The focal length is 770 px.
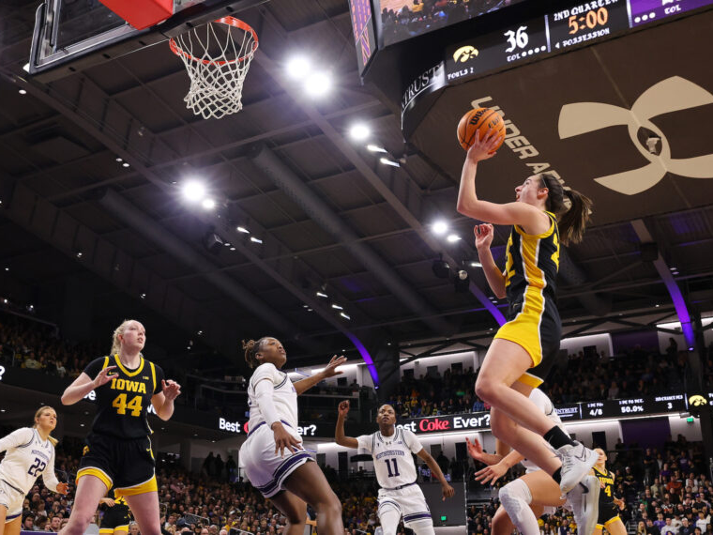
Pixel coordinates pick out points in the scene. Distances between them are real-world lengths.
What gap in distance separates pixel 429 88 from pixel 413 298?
23237mm

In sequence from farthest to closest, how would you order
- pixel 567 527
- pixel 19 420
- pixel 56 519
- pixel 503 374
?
pixel 19 420 → pixel 567 527 → pixel 56 519 → pixel 503 374

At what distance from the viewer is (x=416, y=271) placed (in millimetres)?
31383

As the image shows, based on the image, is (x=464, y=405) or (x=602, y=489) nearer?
(x=602, y=489)

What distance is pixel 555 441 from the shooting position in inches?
182

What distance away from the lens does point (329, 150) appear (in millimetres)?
23490

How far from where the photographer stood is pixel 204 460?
37210 millimetres

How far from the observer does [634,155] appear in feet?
38.3

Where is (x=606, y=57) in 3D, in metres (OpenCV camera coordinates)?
(3.05, -2.57, 9.60)

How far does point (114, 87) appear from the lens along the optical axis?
21.0 meters

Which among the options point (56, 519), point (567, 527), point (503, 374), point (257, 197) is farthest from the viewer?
point (257, 197)

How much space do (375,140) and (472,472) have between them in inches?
704

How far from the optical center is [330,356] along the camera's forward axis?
39.5m

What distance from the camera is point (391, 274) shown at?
1213 inches

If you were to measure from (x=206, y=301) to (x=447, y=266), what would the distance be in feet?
42.5

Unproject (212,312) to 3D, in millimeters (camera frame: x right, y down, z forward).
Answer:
(-6889, 2131, 36489)

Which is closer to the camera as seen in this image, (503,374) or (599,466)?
(503,374)

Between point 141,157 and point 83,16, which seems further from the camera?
point 141,157

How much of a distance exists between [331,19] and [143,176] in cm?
990

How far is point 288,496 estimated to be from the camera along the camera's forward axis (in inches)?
222

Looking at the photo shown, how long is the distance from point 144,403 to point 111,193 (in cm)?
2050

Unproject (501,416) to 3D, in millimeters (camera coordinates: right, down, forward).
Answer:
(929, 956, 5004)

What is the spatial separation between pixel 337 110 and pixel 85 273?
57.4 feet
